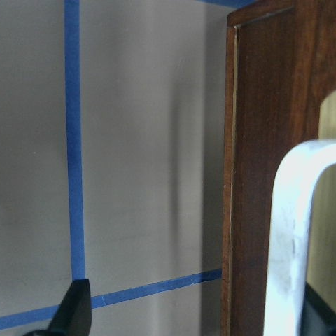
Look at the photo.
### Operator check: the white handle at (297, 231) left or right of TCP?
right

